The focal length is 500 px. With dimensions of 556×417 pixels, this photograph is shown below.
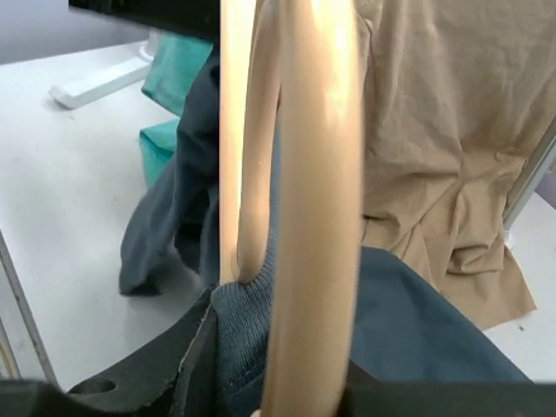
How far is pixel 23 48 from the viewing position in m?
0.79

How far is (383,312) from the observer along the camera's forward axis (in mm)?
510

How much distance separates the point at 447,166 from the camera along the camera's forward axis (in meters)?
0.60

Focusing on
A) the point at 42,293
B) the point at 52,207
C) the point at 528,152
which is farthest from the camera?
the point at 528,152

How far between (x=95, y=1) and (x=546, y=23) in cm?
42.7

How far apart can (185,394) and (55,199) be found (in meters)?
0.59

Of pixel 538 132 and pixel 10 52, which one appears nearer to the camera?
pixel 538 132

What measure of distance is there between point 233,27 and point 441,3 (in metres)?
0.34

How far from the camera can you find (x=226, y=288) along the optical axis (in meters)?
0.12

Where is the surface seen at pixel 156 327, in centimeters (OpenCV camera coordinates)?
(-12.6, 12.4, 50.6)

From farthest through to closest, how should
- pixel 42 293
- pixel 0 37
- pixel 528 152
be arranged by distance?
pixel 0 37 > pixel 528 152 > pixel 42 293

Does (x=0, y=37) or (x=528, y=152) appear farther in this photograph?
(x=0, y=37)

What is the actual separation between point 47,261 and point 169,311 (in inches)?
5.80

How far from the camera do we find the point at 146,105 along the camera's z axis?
0.75m

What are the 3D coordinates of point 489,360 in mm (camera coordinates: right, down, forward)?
(212, 152, 489)

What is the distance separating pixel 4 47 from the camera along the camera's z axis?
2.542 feet

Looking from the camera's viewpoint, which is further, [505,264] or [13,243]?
[505,264]

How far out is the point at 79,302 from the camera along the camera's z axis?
0.51 meters

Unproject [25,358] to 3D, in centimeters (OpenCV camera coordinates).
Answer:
(-24.4, 14.5, 46.6)

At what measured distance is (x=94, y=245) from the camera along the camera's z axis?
1.849 ft

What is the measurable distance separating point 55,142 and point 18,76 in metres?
0.16

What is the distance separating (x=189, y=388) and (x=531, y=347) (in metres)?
0.60

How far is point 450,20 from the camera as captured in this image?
43.2cm
